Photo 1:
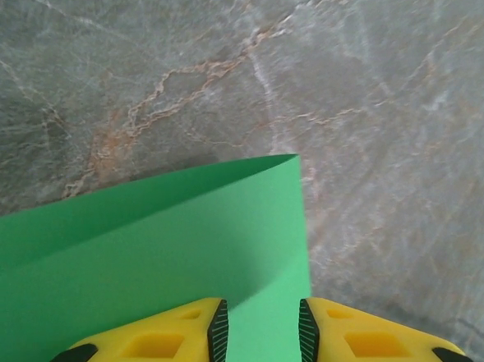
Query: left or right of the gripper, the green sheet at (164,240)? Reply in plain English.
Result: Pretty sure it's left.
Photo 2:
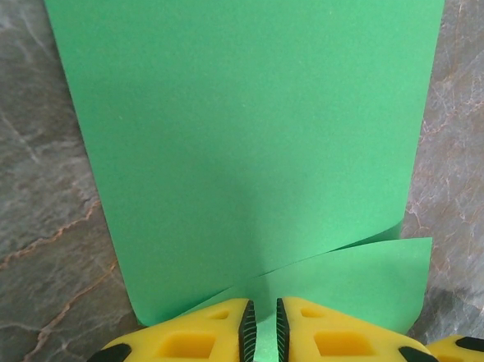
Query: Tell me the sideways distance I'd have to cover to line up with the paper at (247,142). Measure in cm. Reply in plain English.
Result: Best guess: 0.4 centimeters left.
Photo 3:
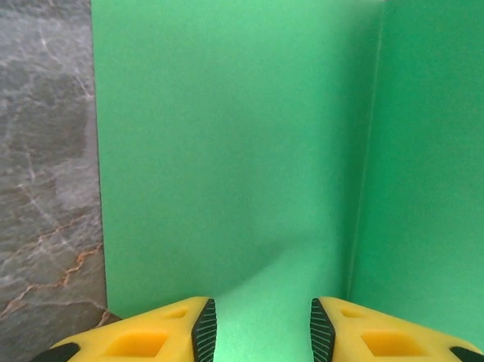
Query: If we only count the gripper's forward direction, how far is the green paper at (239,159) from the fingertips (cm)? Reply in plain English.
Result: It's 2.0 centimeters.
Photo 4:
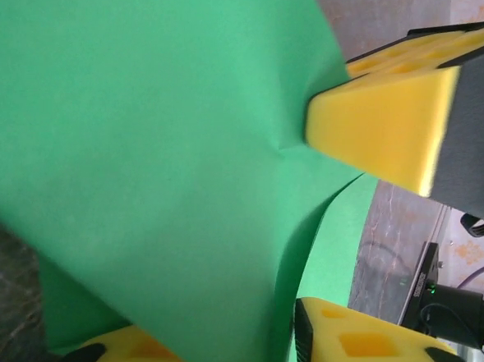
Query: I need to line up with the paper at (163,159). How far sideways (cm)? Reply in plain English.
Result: 2.2 centimeters left, roughly.
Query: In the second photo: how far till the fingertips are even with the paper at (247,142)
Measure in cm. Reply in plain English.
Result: That'd be 0.8 centimeters.
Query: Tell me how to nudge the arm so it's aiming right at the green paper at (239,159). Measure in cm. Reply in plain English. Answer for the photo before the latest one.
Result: 0.7 centimeters left and 3.9 centimeters up to line up with the green paper at (239,159).
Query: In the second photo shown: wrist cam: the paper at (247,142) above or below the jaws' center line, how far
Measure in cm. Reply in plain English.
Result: About 4.8 centimeters up.
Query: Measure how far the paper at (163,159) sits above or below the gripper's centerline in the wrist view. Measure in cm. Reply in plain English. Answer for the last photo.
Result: Go 4.8 centimeters up.
